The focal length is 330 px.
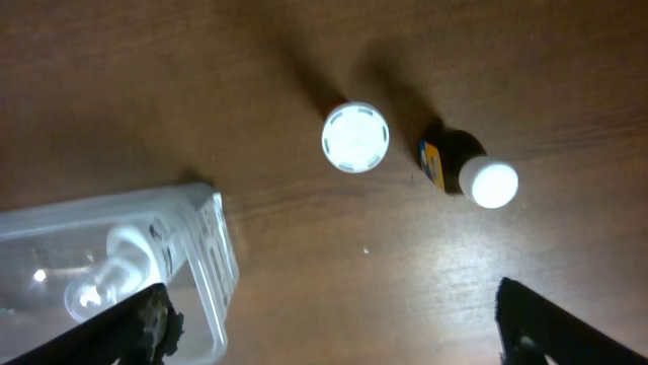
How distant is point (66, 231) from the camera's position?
33.1cm

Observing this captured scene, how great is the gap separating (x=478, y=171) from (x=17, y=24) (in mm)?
388

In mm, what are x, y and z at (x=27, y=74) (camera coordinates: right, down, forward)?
(-262, -95, 291)

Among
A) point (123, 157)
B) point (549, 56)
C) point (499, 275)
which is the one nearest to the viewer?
point (549, 56)

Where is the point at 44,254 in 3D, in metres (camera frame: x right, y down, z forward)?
(-0.288, 0.076, 0.338)

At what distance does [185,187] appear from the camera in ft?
1.03

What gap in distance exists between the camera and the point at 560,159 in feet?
1.02

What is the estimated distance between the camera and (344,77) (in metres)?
0.29

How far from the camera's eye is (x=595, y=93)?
0.29m

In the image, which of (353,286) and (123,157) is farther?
(353,286)

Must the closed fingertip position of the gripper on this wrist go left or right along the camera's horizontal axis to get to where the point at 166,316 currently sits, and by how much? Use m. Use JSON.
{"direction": "left", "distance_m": 0.044}

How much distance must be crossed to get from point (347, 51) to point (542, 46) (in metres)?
0.17

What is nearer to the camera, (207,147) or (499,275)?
(207,147)

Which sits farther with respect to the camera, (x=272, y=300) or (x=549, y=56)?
(x=272, y=300)

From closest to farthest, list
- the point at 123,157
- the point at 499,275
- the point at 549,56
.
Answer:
the point at 549,56
the point at 123,157
the point at 499,275

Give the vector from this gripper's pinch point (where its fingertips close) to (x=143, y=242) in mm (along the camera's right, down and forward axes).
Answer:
(-123, 8, 132)

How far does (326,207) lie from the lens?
12.77 inches

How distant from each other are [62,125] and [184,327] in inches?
9.45

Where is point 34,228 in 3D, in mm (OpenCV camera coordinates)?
(-288, 48, 328)

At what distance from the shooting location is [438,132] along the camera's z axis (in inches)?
10.71

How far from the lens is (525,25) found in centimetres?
27.8

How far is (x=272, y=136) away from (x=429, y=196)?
0.16 meters

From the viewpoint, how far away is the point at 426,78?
11.43 inches

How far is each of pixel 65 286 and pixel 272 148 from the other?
0.27 metres

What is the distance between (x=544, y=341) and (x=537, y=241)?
311 millimetres

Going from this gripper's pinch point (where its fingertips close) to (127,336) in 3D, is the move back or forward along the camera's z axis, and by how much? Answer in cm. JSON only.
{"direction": "back", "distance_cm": 2.0}

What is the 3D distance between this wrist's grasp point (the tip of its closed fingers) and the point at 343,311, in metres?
0.29
